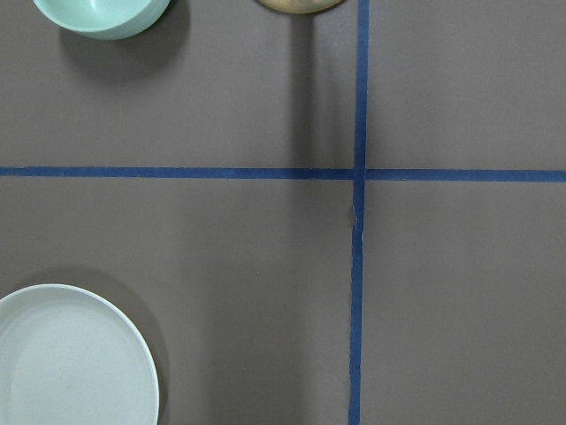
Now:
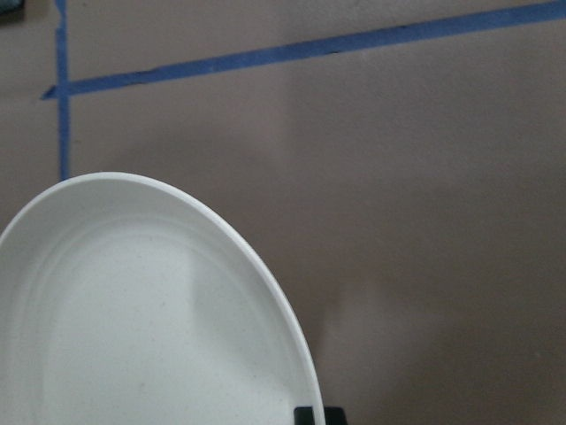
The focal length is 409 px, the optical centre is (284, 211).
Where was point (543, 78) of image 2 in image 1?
[247, 210]
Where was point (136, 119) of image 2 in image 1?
[10, 199]
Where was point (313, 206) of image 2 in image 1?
[115, 270]
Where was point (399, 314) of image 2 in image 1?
[158, 340]
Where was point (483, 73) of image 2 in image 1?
[216, 202]
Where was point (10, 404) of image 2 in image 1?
out of view
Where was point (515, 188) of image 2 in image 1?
[226, 271]
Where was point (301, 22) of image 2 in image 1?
[119, 154]
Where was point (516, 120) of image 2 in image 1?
[230, 233]
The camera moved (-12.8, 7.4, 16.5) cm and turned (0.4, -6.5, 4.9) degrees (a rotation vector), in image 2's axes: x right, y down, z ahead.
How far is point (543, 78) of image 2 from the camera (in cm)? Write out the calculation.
Match in image 1: (247, 210)
Lens distortion: small
Corrected for the turn = (247, 210) rotated by (-0.4, 6.5, -4.9) degrees = (294, 214)
Parallax in x = 294 - 543 = -249 px
Pixels from centre = 294 - 284 = 10 px
Depth = (focal length * move right - pixels from centre * move ahead) / parallax = (409 * (-12.8) - 10 * 16.5) / (-249) = (-5235.2 - 165) / (-249) = -5400.2 / (-249) = 21.7 cm
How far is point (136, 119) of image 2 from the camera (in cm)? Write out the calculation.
Match in image 1: (10, 199)
Lens distortion: small
Corrected for the turn = (10, 199) rotated by (-0.4, 6.5, -4.9) degrees = (73, 223)
Parallax in y = 223 - 119 = 104 px
Pixels from centre = 223 - 211 = 12 px
Depth = (focal length * move down - pixels from centre * move ahead) / parallax = (409 * 7.4 - 12 * 16.5) / 104 = (3026.6 - 198) / 104 = 2828.6 / 104 = 27.2 cm
